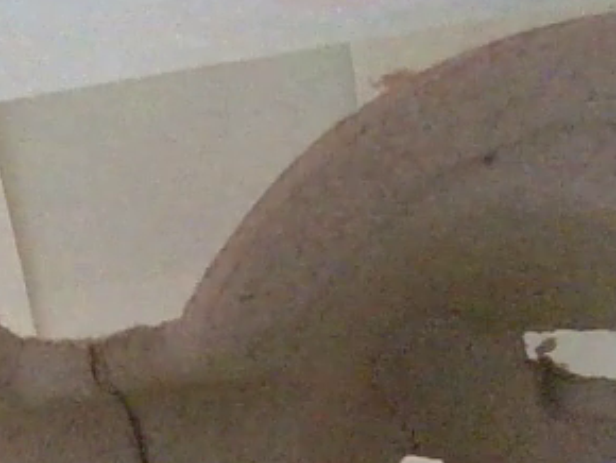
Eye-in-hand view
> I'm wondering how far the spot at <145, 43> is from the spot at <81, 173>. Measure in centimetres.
2.5 centimetres
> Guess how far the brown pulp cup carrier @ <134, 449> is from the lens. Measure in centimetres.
6.5 centimetres
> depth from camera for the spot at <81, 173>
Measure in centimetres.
14.8 centimetres
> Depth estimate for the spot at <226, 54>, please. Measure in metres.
0.146 metres
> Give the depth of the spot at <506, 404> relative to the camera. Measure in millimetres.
92 millimetres
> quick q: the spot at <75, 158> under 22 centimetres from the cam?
yes
